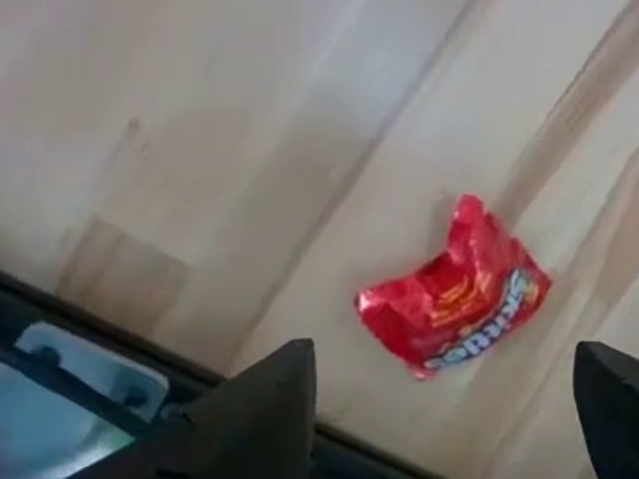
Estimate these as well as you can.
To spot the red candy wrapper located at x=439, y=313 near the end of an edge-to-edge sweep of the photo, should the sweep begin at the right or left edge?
left

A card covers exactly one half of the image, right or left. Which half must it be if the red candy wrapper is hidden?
right

